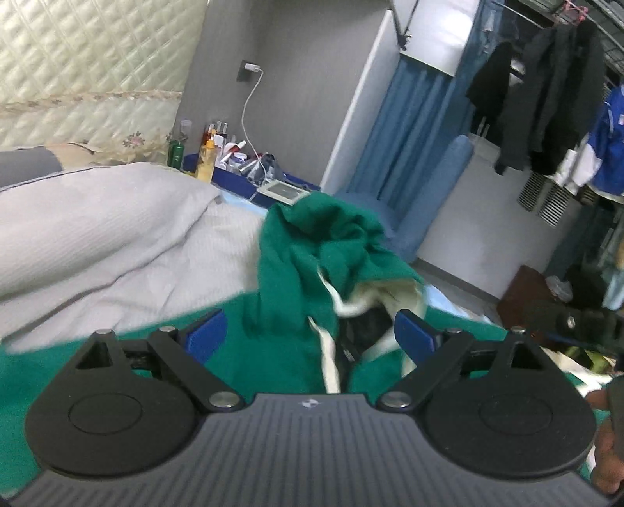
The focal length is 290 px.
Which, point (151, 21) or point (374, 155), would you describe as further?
point (374, 155)

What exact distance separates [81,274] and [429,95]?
2141 millimetres

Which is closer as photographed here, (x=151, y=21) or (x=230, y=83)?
(x=151, y=21)

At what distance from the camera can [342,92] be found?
3.741 feet

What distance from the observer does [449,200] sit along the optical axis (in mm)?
2030

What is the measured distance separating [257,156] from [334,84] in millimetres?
470

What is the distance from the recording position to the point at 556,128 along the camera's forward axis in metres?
0.825

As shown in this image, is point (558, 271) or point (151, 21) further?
point (558, 271)

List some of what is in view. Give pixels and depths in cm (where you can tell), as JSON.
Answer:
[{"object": "green hoodie", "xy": [296, 257]}, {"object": "grey duvet", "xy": [97, 233], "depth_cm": 27.6}]

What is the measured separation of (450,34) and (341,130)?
132.7 cm

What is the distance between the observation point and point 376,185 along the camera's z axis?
6.974 ft

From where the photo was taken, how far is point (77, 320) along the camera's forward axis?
233 millimetres

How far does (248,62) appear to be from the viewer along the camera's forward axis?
1104 millimetres

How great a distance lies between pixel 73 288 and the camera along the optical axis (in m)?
0.244

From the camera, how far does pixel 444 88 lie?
173.0cm

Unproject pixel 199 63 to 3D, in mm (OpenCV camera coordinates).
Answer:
(-420, -644, 843)

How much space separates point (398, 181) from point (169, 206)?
74.21 inches

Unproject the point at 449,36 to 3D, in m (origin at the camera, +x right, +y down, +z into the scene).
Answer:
(0.927, -1.463, 1.535)
